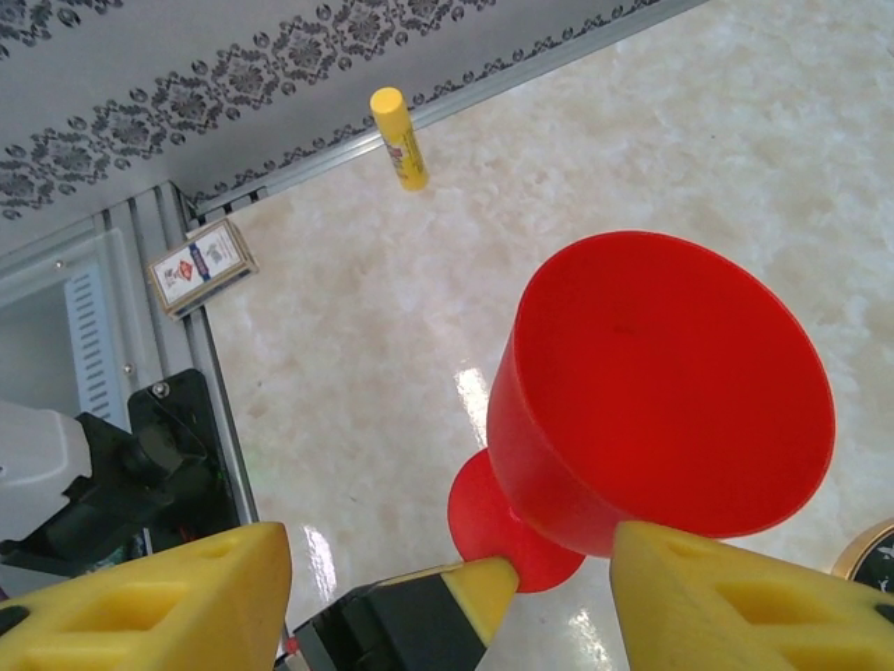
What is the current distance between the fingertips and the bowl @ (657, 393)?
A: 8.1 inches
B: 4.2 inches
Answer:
B
